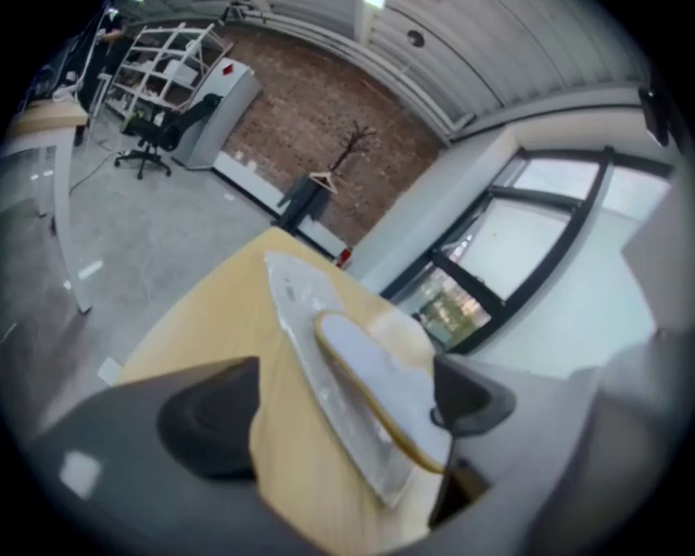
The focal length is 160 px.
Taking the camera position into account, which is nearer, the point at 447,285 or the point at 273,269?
the point at 273,269

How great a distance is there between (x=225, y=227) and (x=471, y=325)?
220.7cm

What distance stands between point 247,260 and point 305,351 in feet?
0.546

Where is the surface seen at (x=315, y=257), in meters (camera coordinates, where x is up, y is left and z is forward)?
(0.055, 0.088, 0.424)

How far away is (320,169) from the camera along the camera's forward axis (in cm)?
202.9

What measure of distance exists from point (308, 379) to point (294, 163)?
260.6 cm

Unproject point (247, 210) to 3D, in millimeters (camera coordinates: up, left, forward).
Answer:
(911, 1347, 1864)

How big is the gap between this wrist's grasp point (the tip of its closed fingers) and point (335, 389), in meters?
0.101

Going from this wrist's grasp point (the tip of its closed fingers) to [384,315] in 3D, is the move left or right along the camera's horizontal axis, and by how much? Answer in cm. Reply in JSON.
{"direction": "right", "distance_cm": 9.4}

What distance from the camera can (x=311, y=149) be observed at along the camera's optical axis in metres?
1.883

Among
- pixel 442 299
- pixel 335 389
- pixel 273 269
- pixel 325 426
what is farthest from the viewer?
pixel 442 299

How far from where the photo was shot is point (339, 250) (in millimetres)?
2569

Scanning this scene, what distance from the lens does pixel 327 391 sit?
163mm

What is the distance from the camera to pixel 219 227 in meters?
1.281

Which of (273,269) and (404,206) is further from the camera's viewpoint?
(404,206)

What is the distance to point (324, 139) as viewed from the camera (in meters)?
1.828

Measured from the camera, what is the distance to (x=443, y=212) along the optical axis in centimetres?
126.2

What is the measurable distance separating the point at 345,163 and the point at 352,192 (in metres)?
0.425

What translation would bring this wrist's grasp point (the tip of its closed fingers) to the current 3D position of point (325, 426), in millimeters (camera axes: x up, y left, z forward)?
(-95, 32, 20)

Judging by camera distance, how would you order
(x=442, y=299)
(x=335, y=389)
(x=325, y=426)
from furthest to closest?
(x=442, y=299) > (x=335, y=389) > (x=325, y=426)

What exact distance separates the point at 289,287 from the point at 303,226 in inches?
91.59

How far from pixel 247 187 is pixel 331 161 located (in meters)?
1.323

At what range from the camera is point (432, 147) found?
6.128 feet

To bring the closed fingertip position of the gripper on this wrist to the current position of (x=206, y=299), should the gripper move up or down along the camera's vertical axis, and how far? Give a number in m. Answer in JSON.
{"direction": "up", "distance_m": 0.031}

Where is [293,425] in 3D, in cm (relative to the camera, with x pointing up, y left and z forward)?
(-13.2, 5.0, 11.3)

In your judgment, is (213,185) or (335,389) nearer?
(335,389)

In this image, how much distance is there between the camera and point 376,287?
1591 mm
